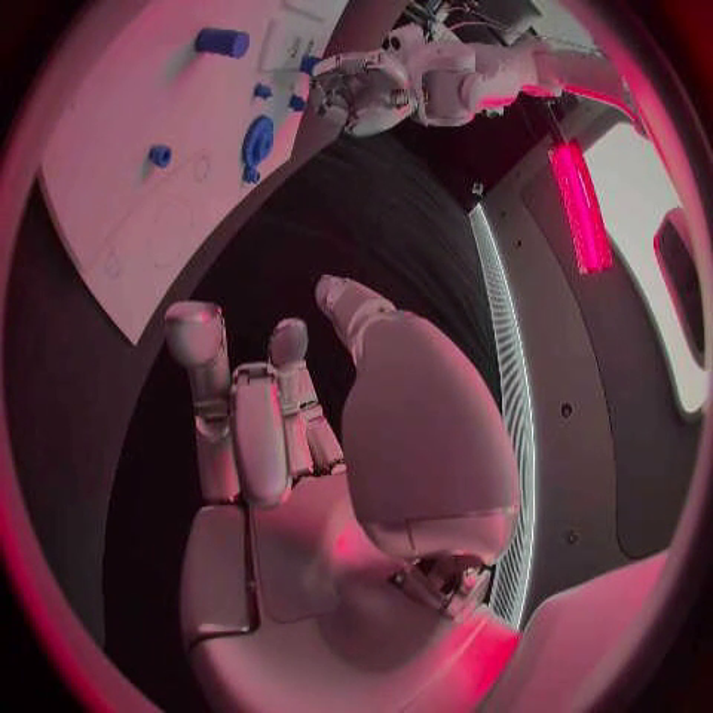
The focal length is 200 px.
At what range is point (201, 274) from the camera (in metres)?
0.235

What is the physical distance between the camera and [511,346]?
4.088 feet

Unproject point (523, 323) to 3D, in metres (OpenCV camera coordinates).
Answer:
(1.355, -0.210, 1.216)

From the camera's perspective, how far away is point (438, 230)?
59.03 inches

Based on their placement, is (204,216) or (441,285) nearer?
(204,216)

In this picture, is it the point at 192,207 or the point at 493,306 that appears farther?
the point at 493,306

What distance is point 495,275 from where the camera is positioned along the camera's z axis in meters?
1.642

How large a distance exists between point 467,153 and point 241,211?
3361mm

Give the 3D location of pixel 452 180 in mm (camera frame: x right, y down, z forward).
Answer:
(1551, -2141, 2368)

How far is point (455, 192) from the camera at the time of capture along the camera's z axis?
245.9 centimetres

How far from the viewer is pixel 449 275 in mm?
1314

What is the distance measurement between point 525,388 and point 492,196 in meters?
2.428

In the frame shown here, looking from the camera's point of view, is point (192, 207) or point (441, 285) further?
point (441, 285)

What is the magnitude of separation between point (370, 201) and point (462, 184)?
7.931 ft

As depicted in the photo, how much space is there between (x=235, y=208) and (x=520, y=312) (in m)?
1.859

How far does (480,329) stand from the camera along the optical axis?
133.0 centimetres

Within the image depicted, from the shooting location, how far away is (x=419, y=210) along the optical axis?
1.444m
